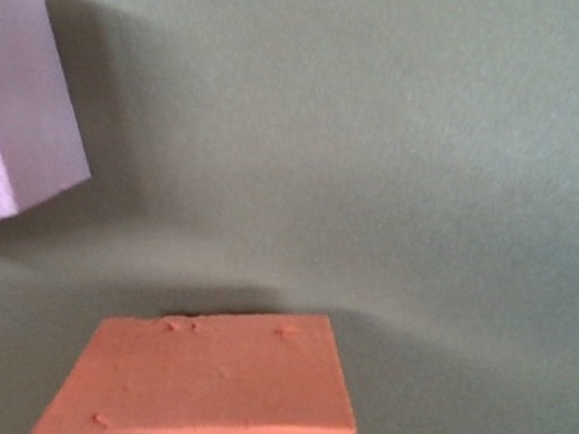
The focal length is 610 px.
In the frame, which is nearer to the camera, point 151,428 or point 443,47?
point 151,428

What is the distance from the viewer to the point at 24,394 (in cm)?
19.4

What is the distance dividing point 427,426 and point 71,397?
0.423 ft

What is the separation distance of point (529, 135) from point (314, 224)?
6.9 centimetres

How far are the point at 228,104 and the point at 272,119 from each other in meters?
0.014

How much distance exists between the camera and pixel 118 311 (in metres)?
0.190

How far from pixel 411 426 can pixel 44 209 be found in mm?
139

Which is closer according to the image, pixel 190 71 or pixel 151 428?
pixel 151 428

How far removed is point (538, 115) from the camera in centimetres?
18.6

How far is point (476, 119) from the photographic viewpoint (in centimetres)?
18.5

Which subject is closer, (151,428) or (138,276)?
(151,428)

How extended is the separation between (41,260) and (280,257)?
0.246 feet

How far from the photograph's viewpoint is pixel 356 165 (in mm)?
186

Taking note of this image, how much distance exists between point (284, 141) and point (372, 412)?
0.308 ft

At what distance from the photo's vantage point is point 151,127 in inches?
7.12

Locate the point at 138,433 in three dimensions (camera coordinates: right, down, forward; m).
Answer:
(-0.027, 0.039, 0.106)

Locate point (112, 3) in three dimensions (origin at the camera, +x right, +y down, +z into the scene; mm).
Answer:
(-51, -61, 174)

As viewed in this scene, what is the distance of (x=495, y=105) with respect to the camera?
0.185 metres

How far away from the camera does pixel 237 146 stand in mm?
183

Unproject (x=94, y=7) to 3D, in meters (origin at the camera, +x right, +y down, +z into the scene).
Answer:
(-0.056, -0.060, 0.174)

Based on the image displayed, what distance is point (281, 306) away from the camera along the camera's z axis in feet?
0.632
